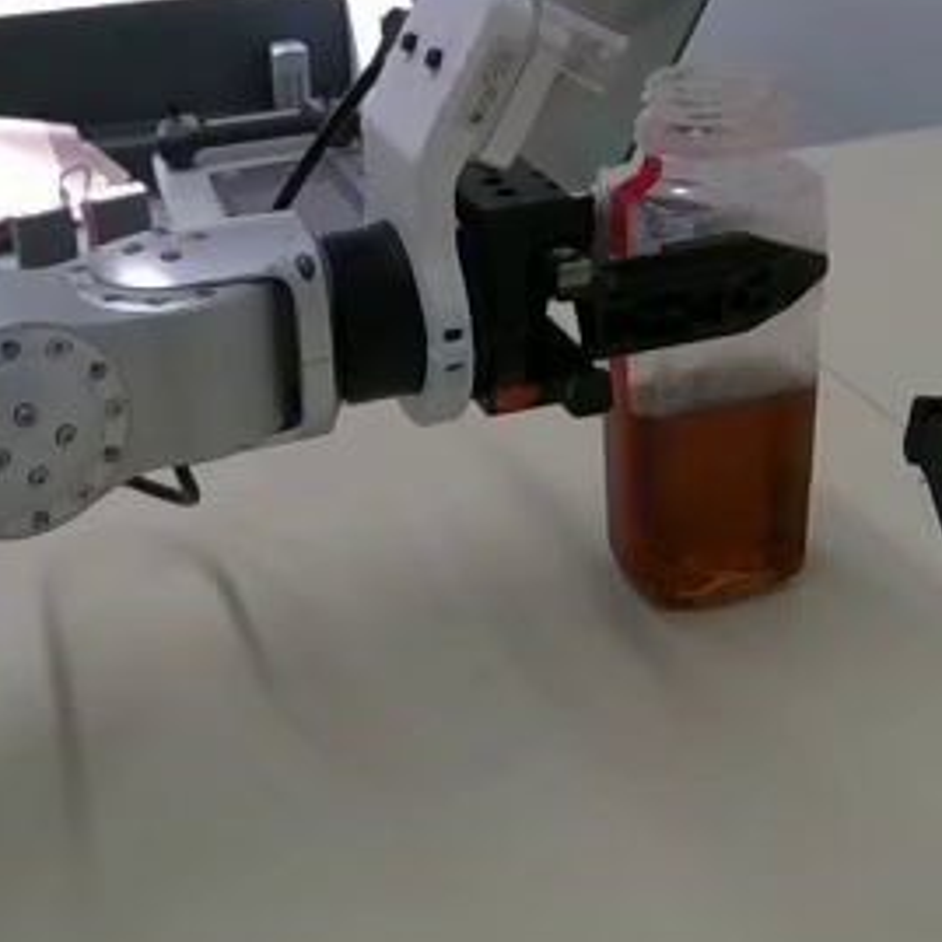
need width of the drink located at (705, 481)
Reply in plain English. Around 5.8 cm, I'd say.
